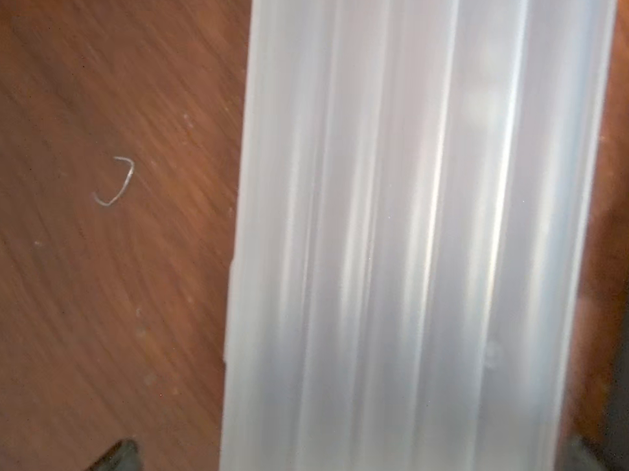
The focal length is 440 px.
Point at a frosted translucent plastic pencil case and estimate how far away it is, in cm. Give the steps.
Location: (414, 141)
Opposite edges: (240, 179), (588, 207)
Size in pixels = √((588 − 240)² + (207 − 179)²) = 349 px
Actual size ≈ 8.8 cm
Depth = focal length × actual size / size in pixels = 440 × 8.8 / 349 = 11.1 cm
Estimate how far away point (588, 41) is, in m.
0.105
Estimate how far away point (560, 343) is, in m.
0.112
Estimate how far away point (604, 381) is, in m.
0.111
